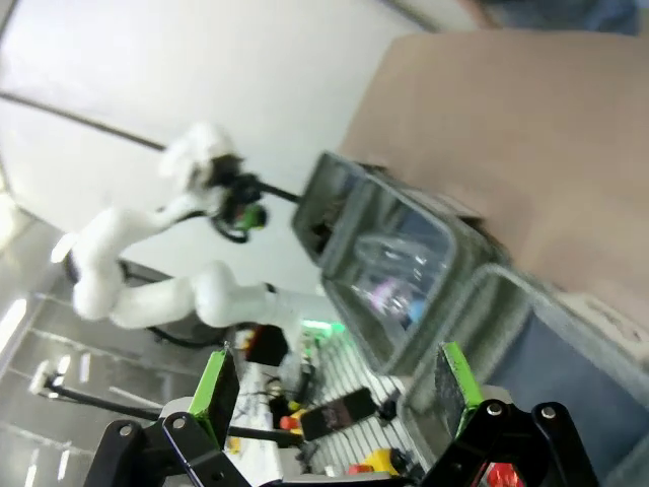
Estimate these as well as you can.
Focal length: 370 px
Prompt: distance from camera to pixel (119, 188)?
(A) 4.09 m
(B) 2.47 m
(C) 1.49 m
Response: C

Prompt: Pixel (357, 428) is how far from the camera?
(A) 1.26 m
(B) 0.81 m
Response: B

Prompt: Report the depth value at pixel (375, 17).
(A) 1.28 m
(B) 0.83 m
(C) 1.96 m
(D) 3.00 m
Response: A

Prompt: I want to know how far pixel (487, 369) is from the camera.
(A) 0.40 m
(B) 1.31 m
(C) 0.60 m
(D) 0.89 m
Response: A

